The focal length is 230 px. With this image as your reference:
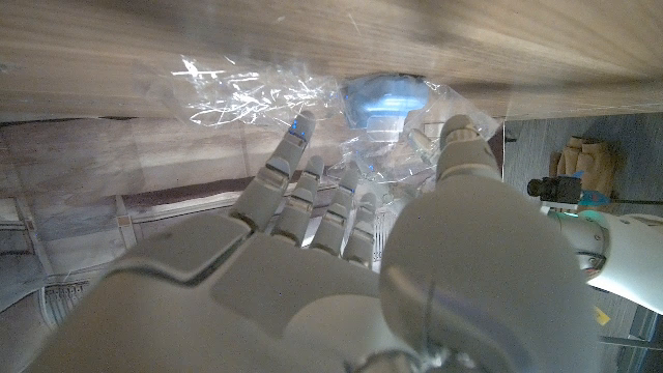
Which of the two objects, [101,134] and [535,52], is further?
[101,134]

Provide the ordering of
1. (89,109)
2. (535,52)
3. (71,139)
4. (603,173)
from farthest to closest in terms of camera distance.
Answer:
(603,173) → (71,139) → (89,109) → (535,52)

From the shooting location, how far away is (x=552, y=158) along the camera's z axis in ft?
5.188

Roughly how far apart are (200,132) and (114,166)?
200 mm

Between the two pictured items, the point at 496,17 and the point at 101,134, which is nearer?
the point at 496,17

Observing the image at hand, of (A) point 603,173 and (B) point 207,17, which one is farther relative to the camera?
(A) point 603,173

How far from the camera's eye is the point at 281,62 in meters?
0.150

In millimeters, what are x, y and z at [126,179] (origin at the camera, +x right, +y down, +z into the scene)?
(-504, -33, 555)

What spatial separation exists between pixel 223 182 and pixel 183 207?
113mm

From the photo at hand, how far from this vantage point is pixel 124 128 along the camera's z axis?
1.766 feet

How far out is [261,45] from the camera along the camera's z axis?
4.82 inches

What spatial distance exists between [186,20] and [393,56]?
10.7 cm

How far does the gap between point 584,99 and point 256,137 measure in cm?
66.1

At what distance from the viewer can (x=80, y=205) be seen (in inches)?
21.10

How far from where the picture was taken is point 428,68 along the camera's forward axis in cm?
16.6

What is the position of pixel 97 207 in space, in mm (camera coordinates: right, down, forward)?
(-565, 29, 546)

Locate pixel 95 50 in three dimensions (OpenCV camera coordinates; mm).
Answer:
(-132, -74, 127)

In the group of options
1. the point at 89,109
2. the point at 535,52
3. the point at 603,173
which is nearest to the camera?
the point at 535,52

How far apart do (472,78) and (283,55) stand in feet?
0.520

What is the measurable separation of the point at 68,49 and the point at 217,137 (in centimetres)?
51.9

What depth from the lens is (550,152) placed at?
62.65 inches

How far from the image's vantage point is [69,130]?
0.507m

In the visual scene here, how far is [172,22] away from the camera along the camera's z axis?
0.319ft
